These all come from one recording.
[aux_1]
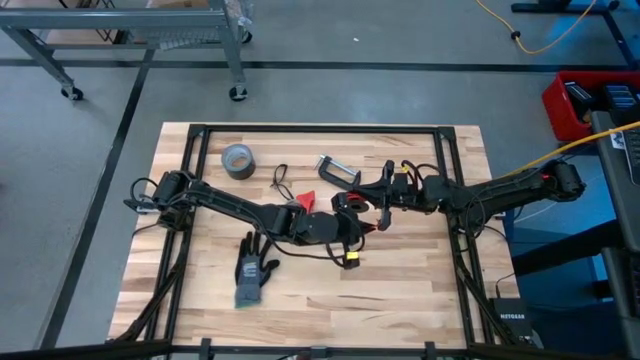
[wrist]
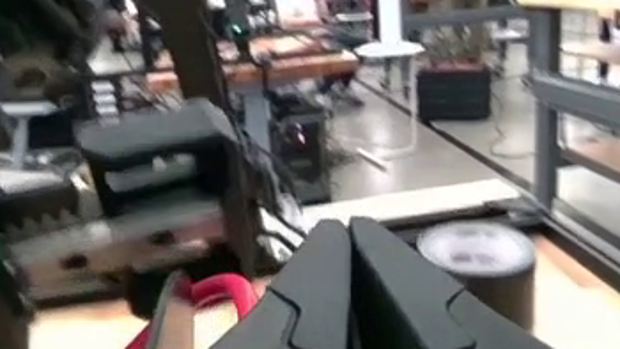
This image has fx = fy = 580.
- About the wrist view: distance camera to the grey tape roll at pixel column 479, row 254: 53.0cm
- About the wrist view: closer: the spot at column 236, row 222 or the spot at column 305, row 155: the spot at column 236, row 222
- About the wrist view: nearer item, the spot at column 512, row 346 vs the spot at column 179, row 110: the spot at column 512, row 346
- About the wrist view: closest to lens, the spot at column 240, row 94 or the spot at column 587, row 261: the spot at column 587, row 261
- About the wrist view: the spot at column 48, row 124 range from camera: 249.2cm
